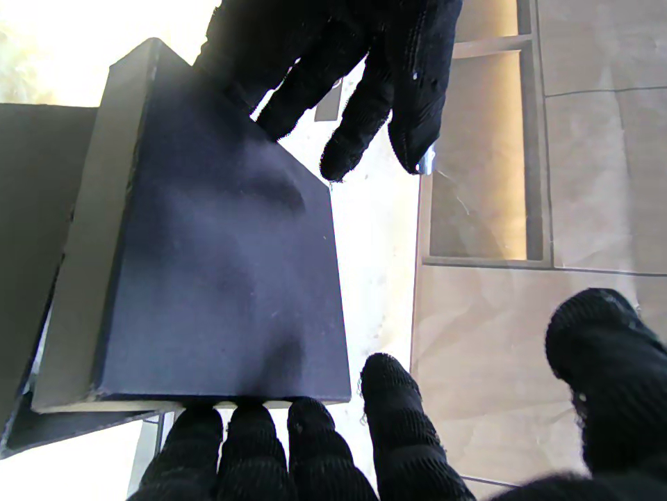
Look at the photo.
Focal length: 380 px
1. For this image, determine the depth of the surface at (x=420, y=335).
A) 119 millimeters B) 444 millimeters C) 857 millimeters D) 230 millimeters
B
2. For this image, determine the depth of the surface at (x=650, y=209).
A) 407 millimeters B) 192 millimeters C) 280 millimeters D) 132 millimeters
A
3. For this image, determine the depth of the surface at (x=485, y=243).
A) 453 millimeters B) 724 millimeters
A
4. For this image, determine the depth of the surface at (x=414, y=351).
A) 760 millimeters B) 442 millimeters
B
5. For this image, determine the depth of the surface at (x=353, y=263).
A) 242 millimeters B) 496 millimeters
B
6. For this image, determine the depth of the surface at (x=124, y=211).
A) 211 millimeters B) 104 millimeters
B
